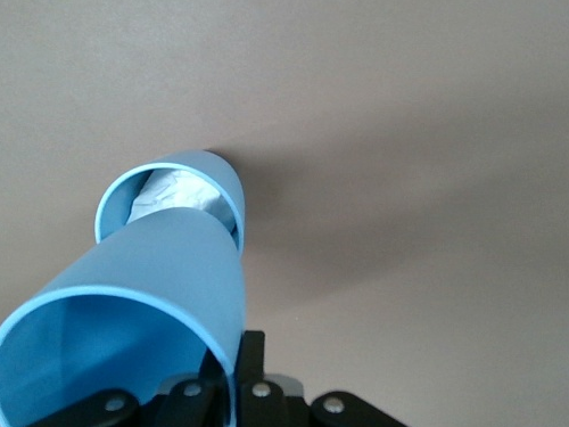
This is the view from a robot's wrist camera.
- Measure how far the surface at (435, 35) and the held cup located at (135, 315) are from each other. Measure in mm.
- Roughly 259 mm in a straight line.
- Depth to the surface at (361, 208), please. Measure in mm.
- Maybe 336 mm.
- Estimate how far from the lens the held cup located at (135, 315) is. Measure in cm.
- It's 20.7 cm away.
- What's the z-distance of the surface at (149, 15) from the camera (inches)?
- Around 11.6 in.
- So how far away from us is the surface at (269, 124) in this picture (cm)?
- It's roughly 31.7 cm from the lens.
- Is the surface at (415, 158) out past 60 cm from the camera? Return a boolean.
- false
